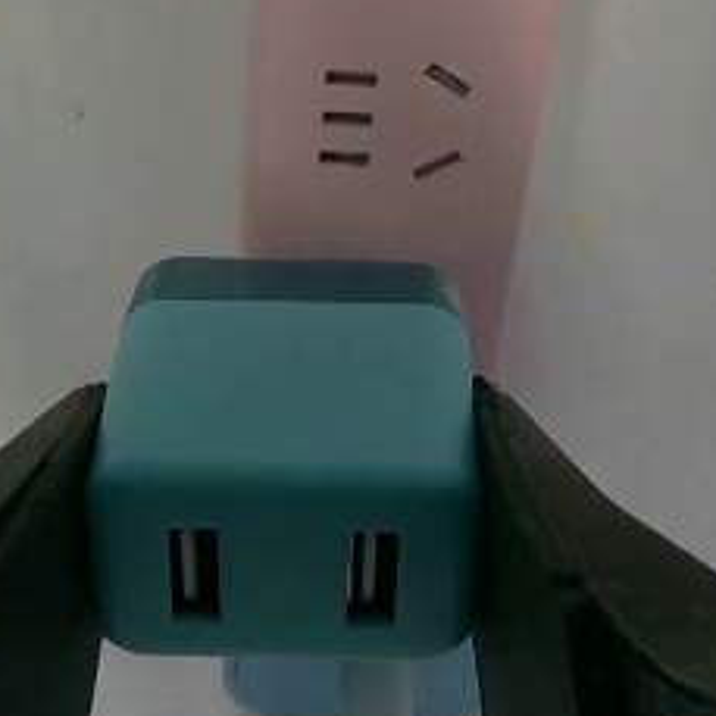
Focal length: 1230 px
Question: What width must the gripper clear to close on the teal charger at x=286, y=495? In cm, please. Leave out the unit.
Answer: 3.8

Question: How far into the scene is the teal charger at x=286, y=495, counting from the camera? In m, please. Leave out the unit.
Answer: 0.121

